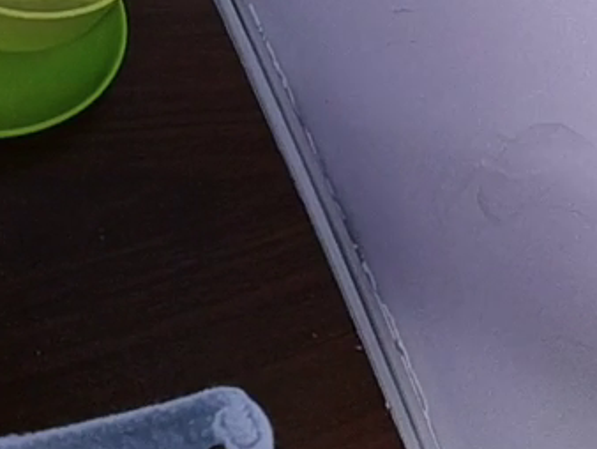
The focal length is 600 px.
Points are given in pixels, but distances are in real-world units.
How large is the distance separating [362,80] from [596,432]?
24.8 cm

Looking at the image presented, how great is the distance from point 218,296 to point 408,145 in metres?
0.150

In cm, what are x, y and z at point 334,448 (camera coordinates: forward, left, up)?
(27.1, -1.8, -10.6)

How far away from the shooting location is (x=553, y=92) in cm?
27.1

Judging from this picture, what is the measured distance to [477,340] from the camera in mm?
333

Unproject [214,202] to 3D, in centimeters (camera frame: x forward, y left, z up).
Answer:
(29.2, 4.1, 1.1)

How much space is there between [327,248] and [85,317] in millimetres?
153

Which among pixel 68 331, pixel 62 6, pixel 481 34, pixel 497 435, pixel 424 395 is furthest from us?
pixel 424 395

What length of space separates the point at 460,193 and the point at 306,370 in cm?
12.9

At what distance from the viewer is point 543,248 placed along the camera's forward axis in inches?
11.46

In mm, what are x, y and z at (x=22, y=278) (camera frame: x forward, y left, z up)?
(226, 111, -24)

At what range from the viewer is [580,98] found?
10.26 inches

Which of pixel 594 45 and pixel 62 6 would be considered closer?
pixel 594 45

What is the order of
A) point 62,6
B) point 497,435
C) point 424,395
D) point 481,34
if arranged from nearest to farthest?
1. point 62,6
2. point 481,34
3. point 497,435
4. point 424,395

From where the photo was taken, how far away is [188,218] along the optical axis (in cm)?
28.1

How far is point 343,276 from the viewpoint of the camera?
340 mm

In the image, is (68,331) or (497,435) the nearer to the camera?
(68,331)

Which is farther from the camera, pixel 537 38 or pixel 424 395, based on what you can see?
pixel 424 395

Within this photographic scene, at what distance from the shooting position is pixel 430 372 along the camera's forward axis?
365 millimetres

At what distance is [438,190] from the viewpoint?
0.339 meters

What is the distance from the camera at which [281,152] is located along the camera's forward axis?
0.327 metres

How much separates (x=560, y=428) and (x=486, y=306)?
3.21 inches

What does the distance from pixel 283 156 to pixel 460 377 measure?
0.169 meters
